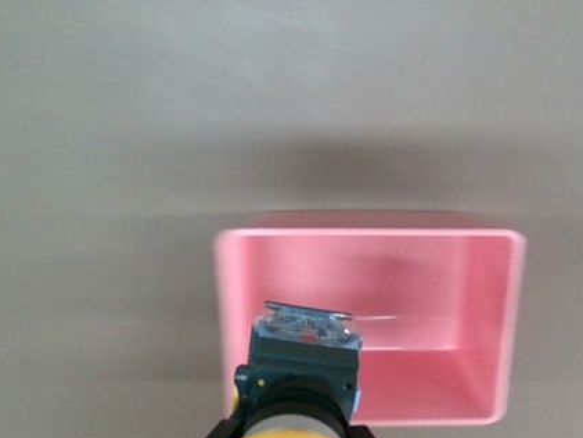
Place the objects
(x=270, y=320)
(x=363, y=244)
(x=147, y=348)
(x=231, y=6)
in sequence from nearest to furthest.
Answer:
1. (x=270, y=320)
2. (x=231, y=6)
3. (x=363, y=244)
4. (x=147, y=348)

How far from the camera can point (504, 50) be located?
0.30m

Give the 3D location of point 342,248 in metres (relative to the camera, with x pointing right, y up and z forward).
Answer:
(0.032, -0.018, 0.324)

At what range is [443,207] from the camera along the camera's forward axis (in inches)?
12.58

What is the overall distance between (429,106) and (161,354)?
0.23m

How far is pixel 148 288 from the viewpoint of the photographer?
0.34 meters

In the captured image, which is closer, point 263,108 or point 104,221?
point 263,108

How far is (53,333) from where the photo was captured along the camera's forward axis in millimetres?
351

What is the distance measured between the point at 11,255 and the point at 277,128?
18.2cm

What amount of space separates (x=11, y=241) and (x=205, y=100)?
0.487ft

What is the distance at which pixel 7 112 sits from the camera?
320 millimetres

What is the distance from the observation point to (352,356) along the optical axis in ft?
0.54

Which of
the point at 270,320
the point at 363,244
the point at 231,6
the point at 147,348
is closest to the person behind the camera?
the point at 270,320

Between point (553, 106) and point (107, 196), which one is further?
point (107, 196)

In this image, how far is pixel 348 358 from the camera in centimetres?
16.3

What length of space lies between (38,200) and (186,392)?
152 millimetres

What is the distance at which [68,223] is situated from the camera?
333 millimetres

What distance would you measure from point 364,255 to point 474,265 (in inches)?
2.57

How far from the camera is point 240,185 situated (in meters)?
0.32

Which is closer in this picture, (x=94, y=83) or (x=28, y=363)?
(x=94, y=83)

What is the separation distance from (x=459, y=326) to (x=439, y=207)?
79mm

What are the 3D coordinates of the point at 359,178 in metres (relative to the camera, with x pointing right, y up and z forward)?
(0.041, 0.024, 0.318)

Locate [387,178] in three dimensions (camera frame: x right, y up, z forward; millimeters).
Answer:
(57, 24, 317)
